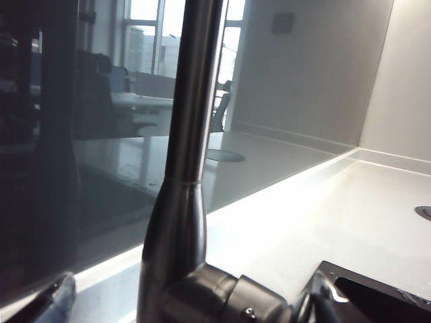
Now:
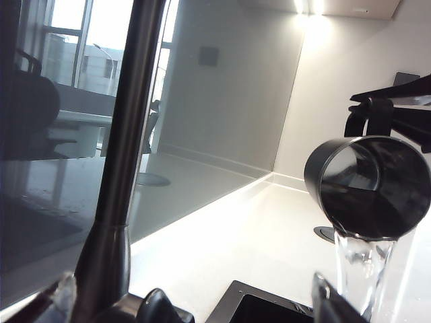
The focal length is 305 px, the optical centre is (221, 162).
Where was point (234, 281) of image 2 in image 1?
[322, 261]
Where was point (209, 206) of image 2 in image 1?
[289, 182]
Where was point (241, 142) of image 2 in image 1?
[323, 112]
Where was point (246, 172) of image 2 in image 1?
[327, 148]
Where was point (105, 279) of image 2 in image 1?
[178, 244]
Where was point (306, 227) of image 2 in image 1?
[404, 208]
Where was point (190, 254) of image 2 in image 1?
[269, 230]
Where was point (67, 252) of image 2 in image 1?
[142, 218]
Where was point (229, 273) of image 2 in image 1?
[316, 253]
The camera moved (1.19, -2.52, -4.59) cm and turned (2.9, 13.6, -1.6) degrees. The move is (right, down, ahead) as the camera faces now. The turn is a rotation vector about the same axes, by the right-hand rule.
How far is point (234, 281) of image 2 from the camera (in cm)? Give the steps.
Same point in image 1: (322, 261)
Lens distortion: small
Corrected for the turn = (322, 261) rotated by (-2.9, -13.6, 1.6) degrees = (244, 275)
Disparity in x = 244 - 234 = 10 px
Pixels from centre = 244 - 221 = 23 px
Depth = (focal length * move right - pixels from centre * move ahead) / disparity = (305 * 1.19 - 23 * (-4.59)) / 10 = (362.95 - (-105.57)) / 10 = 468.52 / 10 = 46.9 cm
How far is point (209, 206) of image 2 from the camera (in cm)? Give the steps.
Same point in image 1: (289, 182)
Lens distortion: small
Corrected for the turn = (289, 182) rotated by (-2.9, -13.6, 1.6) degrees = (215, 198)
Disparity in y = 198 - 206 = -8 px, too small to triangulate
Depth: about 68.2 cm
